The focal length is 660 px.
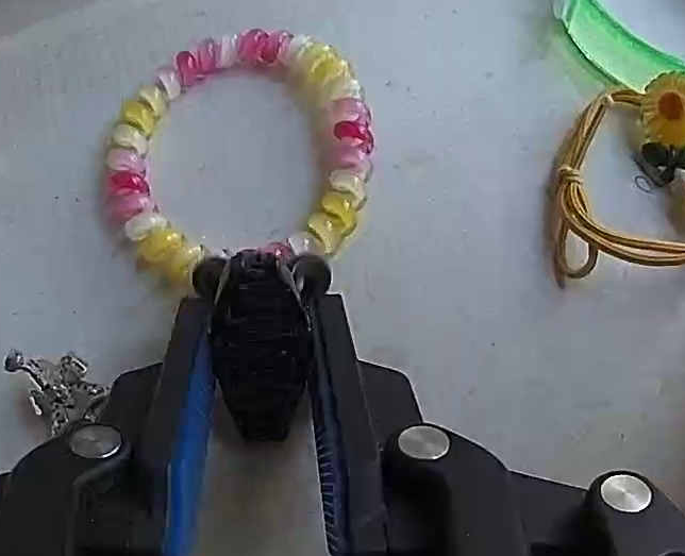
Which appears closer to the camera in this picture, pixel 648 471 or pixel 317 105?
pixel 648 471

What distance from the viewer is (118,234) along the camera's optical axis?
0.145 metres

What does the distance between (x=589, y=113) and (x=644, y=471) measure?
0.278 feet

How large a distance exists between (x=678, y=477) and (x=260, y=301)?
0.095 m

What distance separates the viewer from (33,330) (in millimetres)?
136

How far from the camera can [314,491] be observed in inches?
4.86

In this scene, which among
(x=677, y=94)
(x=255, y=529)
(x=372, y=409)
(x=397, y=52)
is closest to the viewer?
(x=372, y=409)

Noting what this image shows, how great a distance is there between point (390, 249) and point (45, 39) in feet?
0.391

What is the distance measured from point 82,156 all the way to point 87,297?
0.128 feet

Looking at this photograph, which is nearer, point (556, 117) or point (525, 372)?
point (525, 372)

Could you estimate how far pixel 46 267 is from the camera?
0.467 feet

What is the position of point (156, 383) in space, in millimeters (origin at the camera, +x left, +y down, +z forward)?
(27, 16, 93)

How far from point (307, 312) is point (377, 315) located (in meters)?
0.026

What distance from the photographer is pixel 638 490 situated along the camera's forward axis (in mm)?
73

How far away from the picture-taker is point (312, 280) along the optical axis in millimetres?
127

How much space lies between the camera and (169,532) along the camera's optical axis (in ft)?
0.229

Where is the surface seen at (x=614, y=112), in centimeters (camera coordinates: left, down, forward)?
(-7.1, -3.9, 15.5)

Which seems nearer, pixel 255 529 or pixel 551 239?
pixel 255 529

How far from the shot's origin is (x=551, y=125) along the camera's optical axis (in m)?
0.155

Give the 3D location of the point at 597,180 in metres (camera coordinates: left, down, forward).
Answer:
(-0.061, -0.021, 0.148)

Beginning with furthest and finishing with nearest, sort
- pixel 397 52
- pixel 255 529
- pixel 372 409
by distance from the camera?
pixel 397 52, pixel 255 529, pixel 372 409

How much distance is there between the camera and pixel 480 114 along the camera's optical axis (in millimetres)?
156
